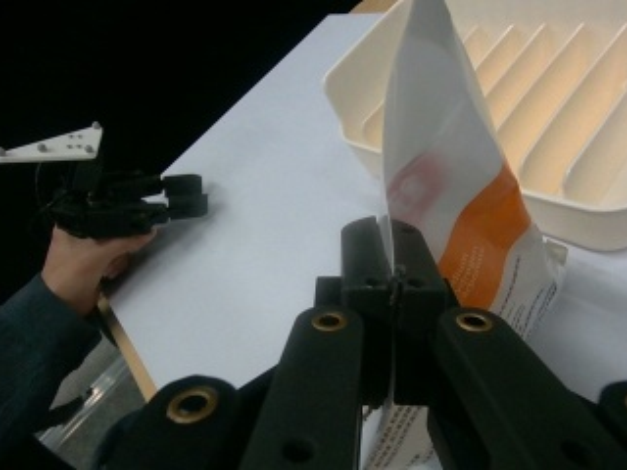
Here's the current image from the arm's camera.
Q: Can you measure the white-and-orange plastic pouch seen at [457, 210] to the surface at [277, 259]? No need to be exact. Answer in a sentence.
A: The distance is about 260 millimeters.
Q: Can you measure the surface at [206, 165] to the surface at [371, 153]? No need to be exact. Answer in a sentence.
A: The distance is about 285 millimeters.
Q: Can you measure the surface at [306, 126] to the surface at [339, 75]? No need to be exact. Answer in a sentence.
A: The distance is about 151 millimeters.
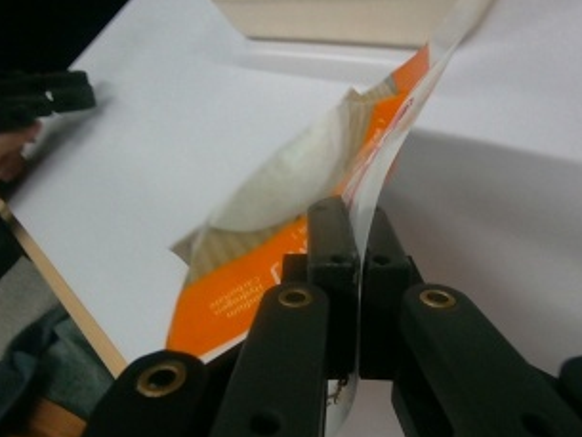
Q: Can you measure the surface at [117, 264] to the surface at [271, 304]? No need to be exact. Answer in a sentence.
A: The distance is about 259 millimeters.
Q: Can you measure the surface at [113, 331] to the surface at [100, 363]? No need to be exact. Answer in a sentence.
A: The distance is about 125 millimeters.
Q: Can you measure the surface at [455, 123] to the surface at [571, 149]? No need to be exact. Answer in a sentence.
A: The distance is about 57 millimeters.
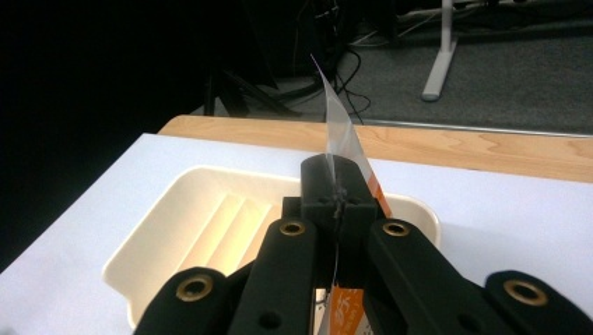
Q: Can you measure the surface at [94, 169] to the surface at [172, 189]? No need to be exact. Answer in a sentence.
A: The distance is about 804 millimeters.
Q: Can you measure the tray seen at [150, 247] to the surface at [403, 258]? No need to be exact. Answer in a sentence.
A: The distance is about 261 millimeters.
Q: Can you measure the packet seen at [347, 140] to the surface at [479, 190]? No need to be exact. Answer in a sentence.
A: The distance is about 233 millimeters.
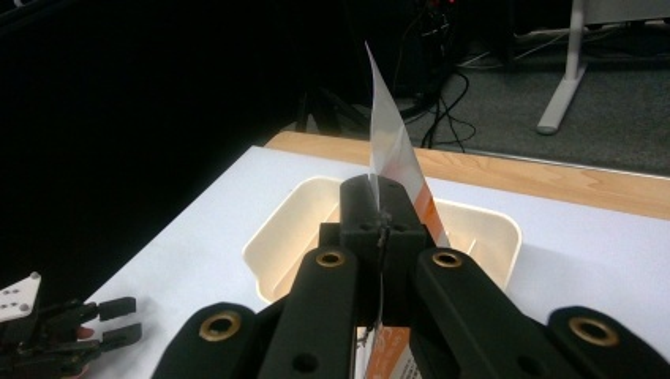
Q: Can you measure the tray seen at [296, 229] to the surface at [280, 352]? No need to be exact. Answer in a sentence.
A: The distance is about 343 millimeters.
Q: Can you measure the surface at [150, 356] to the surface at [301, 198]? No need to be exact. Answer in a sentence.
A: The distance is about 260 millimeters.
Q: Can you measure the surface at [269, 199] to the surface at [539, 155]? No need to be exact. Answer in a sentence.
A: The distance is about 1201 millimeters.
